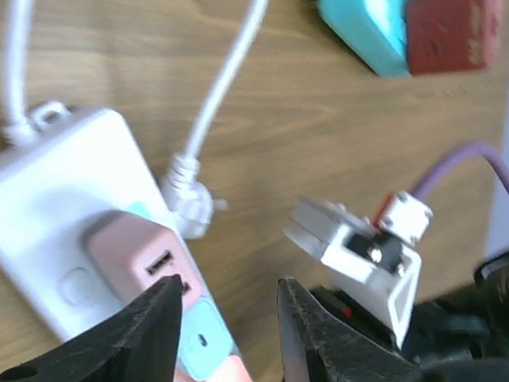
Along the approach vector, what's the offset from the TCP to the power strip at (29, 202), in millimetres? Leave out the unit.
46
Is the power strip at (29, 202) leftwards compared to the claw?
Yes
